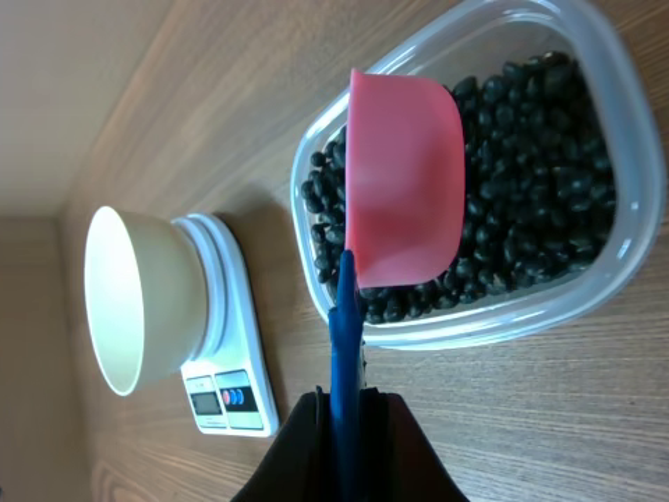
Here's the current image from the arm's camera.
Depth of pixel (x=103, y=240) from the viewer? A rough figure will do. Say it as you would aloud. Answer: Forty-five centimetres.
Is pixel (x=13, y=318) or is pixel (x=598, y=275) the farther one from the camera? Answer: Pixel (x=13, y=318).
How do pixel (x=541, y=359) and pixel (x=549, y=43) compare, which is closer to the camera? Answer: Pixel (x=549, y=43).
